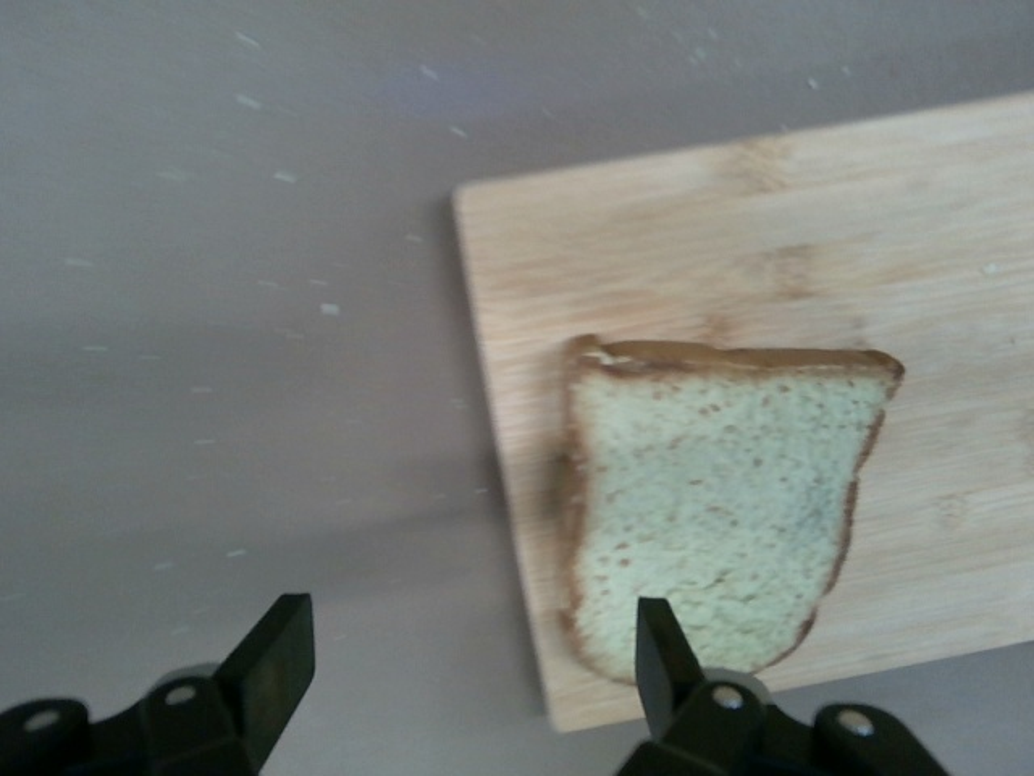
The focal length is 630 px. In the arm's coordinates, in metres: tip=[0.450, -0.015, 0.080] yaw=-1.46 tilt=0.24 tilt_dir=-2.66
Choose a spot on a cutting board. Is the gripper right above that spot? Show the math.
Cutting board: pixel (881, 233)
Where the gripper would land: (471, 472)
Offset right in the image: about 0.142 m
Offset up in the image: about 0.091 m
Image right, in the arm's axes = (cos(yaw), sin(yaw)) = (cos(-1.46), sin(-1.46)) = (0.111, -0.994)
Image up, in the arm's axes = (-sin(yaw), cos(yaw)) = (0.994, 0.111)
Move = offset right * image right + offset up * image up = 0.142 * (0.111, -0.994) + 0.091 * (0.994, 0.111) = (0.106, -0.131) m
Goal = tip + move = (0.450, -0.015) + (0.106, -0.131) = (0.556, -0.146) m
Length of the move = sqrt(0.106^2 + (-0.131)^2) = 0.169 m
Lined up (within 0.02 m)? 0.169 >= 0.02, so no
